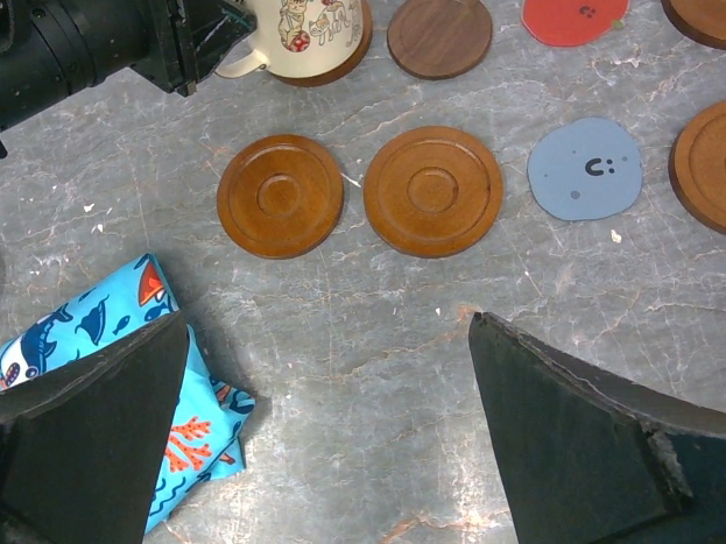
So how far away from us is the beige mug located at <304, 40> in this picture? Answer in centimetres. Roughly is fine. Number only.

39

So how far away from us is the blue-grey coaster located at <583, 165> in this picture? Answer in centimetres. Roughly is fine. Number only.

39

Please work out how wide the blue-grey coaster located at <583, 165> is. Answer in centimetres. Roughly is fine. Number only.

8

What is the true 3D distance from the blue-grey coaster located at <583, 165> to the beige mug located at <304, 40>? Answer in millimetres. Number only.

239

